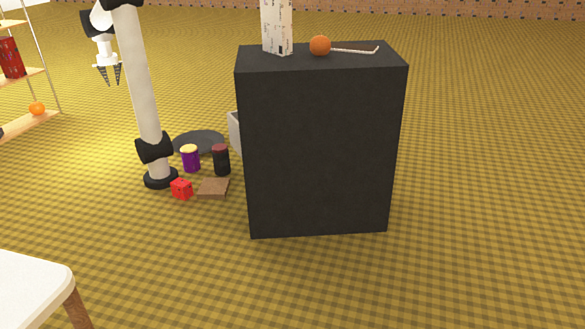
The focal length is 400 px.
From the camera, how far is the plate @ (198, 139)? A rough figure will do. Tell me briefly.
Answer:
The plate @ (198, 139) appears at a camera distance of 201 cm.
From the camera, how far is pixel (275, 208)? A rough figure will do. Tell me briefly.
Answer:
Pixel (275, 208) appears at a camera distance of 131 cm.
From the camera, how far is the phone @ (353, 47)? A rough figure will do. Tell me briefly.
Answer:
The phone @ (353, 47) appears at a camera distance of 121 cm.
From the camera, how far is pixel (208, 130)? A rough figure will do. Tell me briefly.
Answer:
Pixel (208, 130) appears at a camera distance of 205 cm.
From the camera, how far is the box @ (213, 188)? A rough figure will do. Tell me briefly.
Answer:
The box @ (213, 188) appears at a camera distance of 160 cm.
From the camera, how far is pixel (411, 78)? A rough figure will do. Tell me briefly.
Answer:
Pixel (411, 78) appears at a camera distance of 270 cm.
